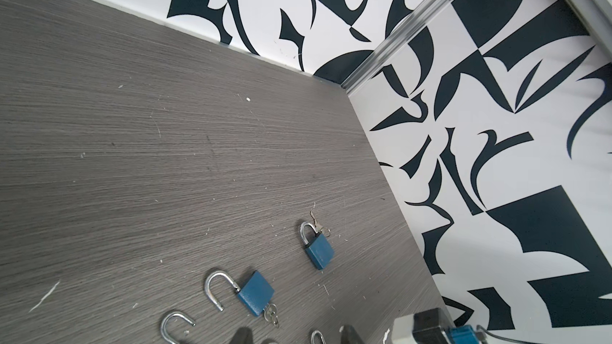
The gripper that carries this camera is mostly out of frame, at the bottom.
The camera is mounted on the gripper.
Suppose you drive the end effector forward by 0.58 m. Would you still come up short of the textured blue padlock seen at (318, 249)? No
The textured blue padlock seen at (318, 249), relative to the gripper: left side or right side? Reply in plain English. Relative to the gripper, the textured blue padlock seen at (318, 249) is on the right.
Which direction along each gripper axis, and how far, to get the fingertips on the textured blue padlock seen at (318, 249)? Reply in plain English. The TCP reaches the textured blue padlock seen at (318, 249) after a tool-frame translation of 0.042 m right, 0.144 m down and 0.248 m forward.
